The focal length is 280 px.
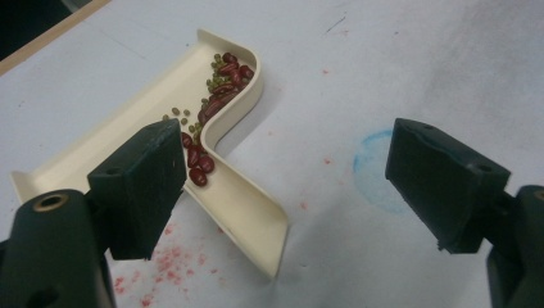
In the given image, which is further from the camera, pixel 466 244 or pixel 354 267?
pixel 354 267

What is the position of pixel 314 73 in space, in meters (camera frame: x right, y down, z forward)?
(0.031, -0.056, 0.195)

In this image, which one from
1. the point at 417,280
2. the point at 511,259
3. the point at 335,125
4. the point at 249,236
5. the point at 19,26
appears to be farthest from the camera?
the point at 19,26

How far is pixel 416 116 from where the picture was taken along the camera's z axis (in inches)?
6.25

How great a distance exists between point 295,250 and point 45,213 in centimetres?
10.1

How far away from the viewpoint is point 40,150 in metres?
0.220

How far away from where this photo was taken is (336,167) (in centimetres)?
15.3

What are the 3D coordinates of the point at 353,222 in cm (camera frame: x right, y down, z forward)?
(4.0, 3.4, 13.5)

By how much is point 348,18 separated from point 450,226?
19.2 centimetres

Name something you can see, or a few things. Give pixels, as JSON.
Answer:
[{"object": "faint blue ring", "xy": [375, 171]}]

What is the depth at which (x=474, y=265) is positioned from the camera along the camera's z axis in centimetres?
11.5

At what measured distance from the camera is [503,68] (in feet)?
0.533

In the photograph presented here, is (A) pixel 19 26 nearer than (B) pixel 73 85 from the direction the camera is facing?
No

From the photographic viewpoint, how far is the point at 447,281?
0.114 meters

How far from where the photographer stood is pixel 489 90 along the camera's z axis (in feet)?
0.514

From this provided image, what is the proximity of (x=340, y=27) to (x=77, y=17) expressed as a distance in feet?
1.229

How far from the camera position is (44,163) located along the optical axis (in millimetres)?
206

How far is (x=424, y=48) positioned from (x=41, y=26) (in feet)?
5.546
